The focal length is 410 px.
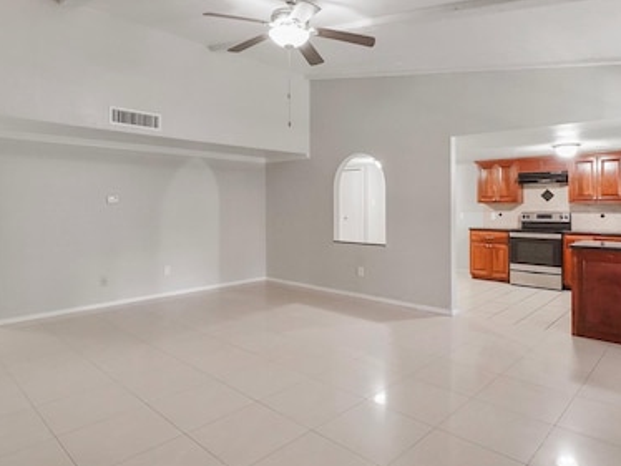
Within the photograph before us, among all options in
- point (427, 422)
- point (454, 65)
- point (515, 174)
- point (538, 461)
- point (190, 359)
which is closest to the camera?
point (538, 461)

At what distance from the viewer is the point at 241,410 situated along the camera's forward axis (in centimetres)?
284

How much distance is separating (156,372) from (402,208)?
3.39 metres

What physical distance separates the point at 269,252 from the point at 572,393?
5.08m

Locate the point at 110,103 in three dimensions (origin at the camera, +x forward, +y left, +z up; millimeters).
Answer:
(4187, 2004, 1341)

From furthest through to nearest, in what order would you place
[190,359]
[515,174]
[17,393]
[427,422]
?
1. [515,174]
2. [190,359]
3. [17,393]
4. [427,422]

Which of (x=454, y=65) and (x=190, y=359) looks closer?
(x=190, y=359)

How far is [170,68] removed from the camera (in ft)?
14.9

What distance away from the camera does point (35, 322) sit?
505 cm

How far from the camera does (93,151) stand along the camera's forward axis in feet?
17.8

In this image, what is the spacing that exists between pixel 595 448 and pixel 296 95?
5220 millimetres

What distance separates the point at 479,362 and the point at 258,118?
393 cm

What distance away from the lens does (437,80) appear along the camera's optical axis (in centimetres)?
486

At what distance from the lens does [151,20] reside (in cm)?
412

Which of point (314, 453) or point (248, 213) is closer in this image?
point (314, 453)

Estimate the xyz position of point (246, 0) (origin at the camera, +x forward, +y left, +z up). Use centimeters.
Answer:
(334, 53, 198)

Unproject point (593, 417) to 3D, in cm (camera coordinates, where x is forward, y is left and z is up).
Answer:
(262, -183, -116)

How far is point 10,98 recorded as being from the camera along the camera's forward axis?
3639 mm

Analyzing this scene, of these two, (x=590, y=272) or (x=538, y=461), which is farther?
(x=590, y=272)

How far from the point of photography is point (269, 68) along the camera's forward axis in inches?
218

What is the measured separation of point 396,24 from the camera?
3438mm

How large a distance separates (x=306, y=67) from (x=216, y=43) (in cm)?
125

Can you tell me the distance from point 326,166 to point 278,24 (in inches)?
127
